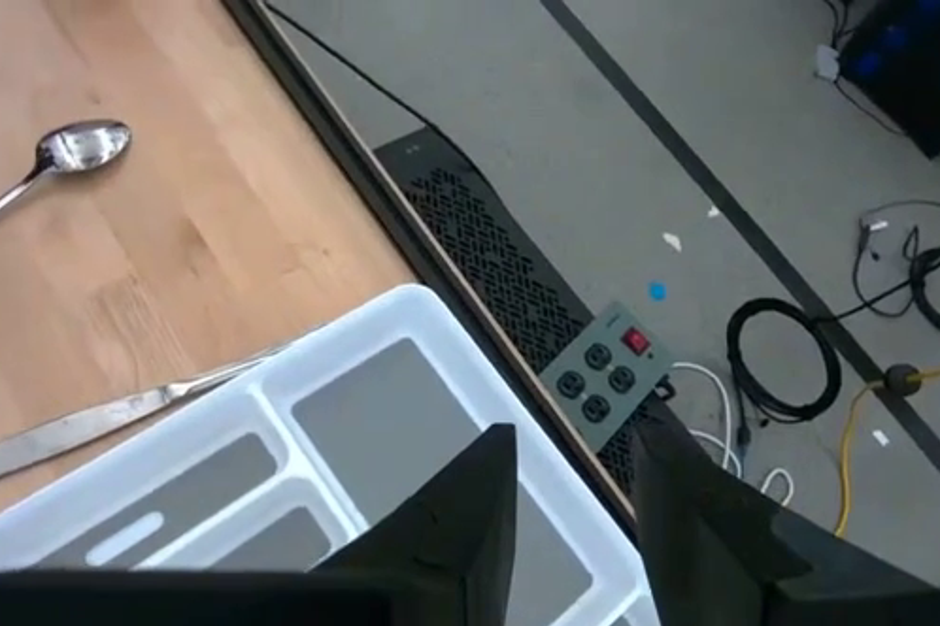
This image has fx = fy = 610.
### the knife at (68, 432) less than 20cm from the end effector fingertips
no

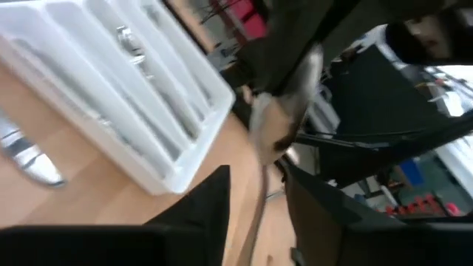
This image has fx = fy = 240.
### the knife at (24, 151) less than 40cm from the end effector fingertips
yes

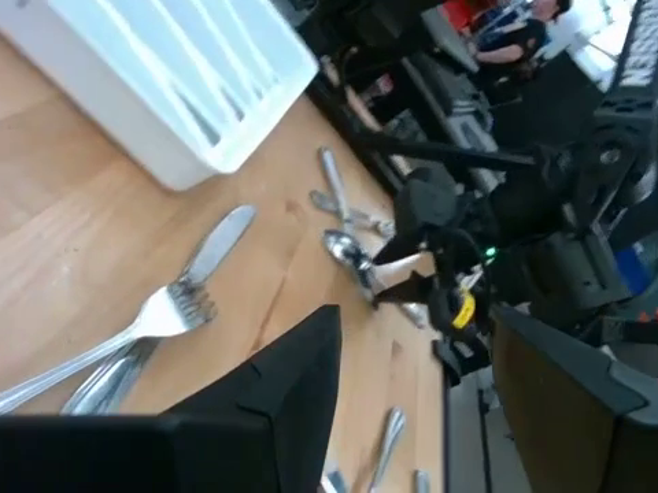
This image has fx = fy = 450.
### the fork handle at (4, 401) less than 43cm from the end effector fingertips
yes

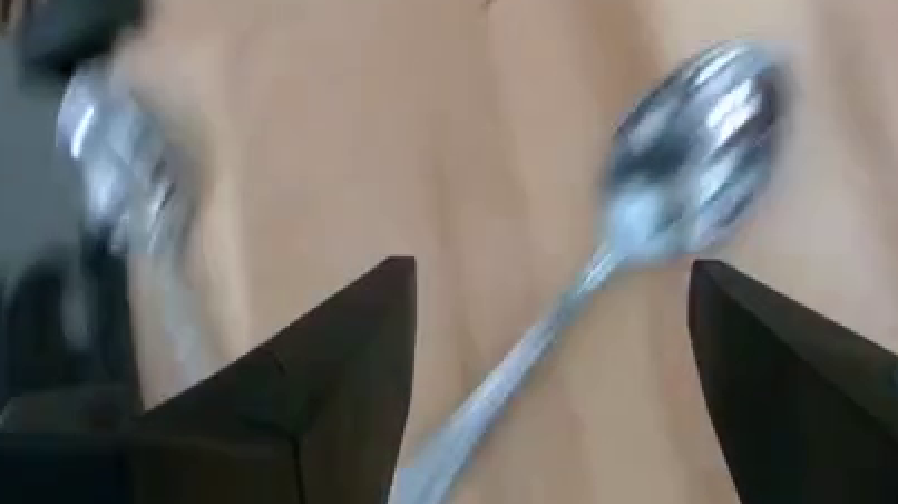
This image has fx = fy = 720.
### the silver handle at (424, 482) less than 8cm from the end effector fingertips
no

